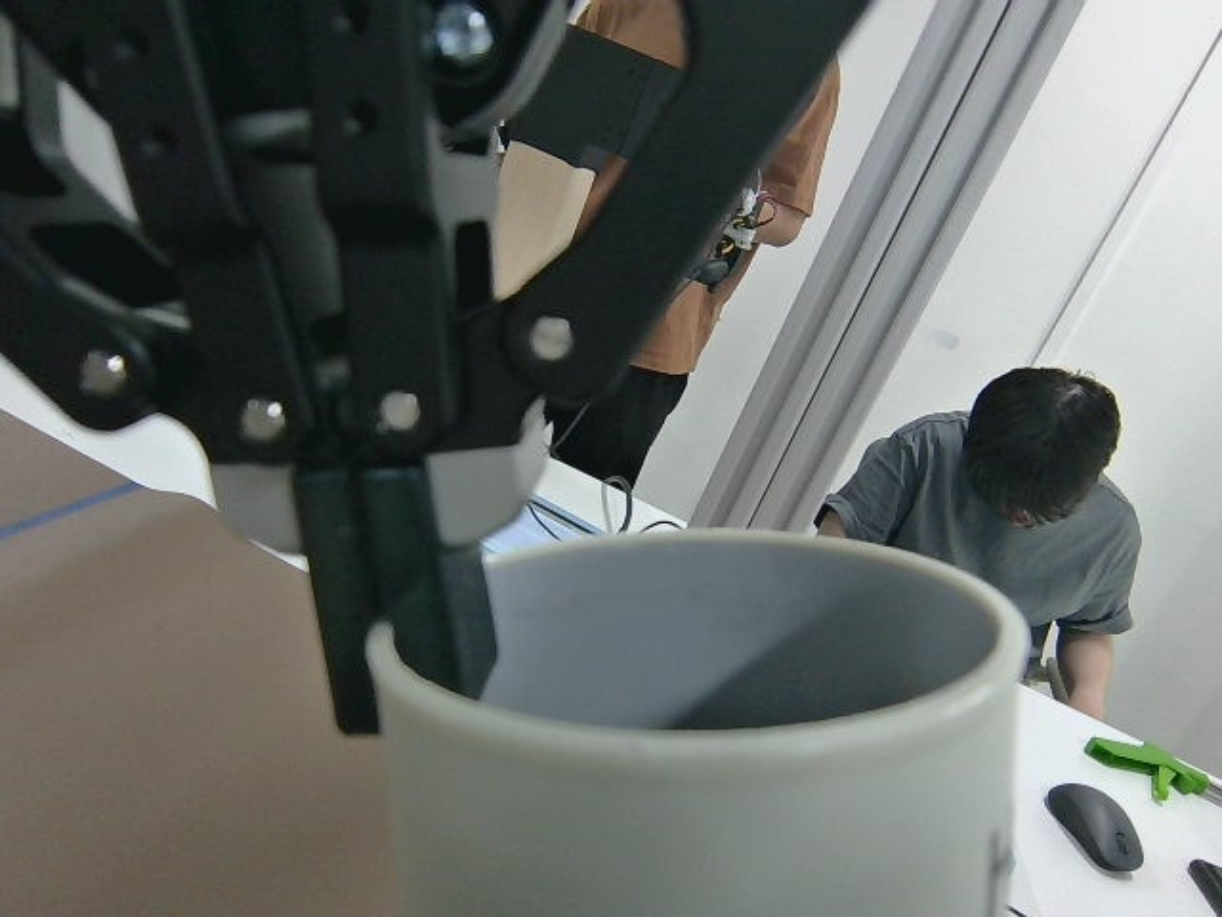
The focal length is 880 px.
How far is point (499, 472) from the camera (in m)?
0.110
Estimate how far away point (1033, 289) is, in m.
2.199
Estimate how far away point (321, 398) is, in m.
0.110
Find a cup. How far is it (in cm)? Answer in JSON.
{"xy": [676, 793], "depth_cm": 9.2}
